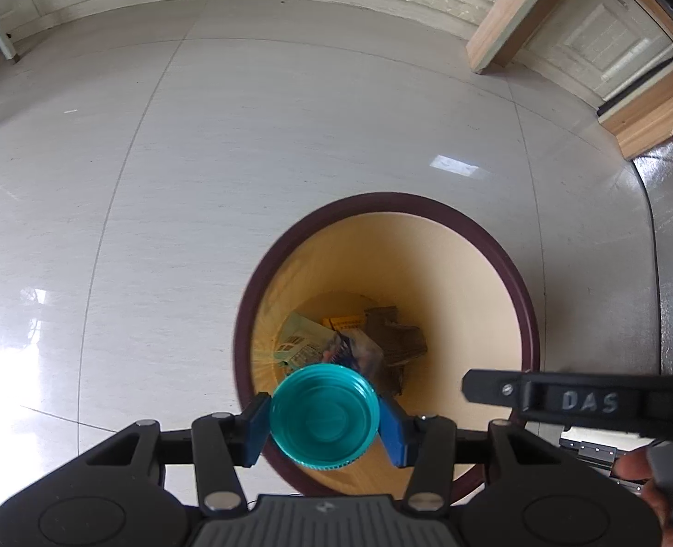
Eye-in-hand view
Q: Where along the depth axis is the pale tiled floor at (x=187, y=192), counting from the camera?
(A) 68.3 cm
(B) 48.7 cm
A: B
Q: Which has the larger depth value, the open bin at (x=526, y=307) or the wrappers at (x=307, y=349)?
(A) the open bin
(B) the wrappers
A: B
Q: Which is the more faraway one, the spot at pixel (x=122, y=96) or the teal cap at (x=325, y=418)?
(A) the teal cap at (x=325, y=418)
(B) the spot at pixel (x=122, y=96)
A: B
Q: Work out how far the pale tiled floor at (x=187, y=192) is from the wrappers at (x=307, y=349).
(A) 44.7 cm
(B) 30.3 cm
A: B
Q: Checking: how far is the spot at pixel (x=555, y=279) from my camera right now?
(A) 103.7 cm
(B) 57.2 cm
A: B
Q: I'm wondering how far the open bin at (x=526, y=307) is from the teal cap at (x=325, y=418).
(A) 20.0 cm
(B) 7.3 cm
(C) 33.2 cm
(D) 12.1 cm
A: A
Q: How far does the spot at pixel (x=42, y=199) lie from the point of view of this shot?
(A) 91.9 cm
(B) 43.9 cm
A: B
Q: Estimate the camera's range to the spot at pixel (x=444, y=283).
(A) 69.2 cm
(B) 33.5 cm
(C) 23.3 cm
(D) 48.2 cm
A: B
